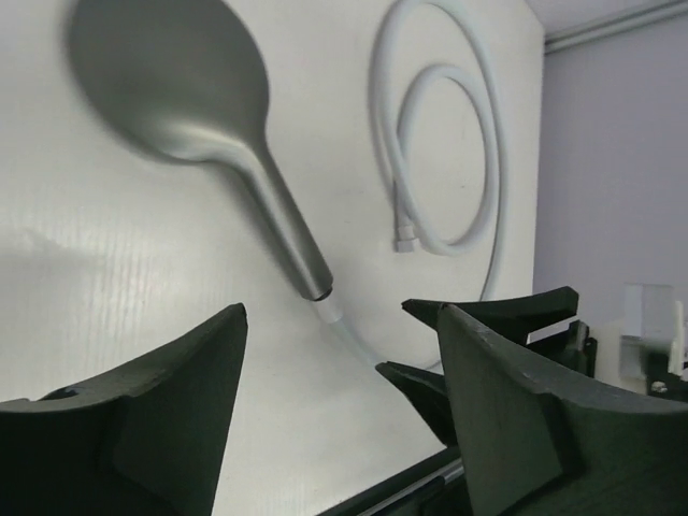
> depth of the surface at (415, 209)
Measure in centimetres.
42.8 centimetres.
> depth of the surface at (476, 440)
Measure in centimetres.
10.7 centimetres.
> depth of the surface at (118, 373)
Measure in centimetres.
8.8 centimetres.
> depth of the surface at (554, 267)
Measure in centimetres.
77.1 centimetres.
> depth of the surface at (642, 184)
Measure in centimetres.
68.7 centimetres.
> depth of the surface at (231, 314)
Measure in centimetres.
13.3 centimetres.
> Please tell me the depth of the surface at (190, 27) as seen from the camera. Measure in centimetres.
26.8 centimetres.
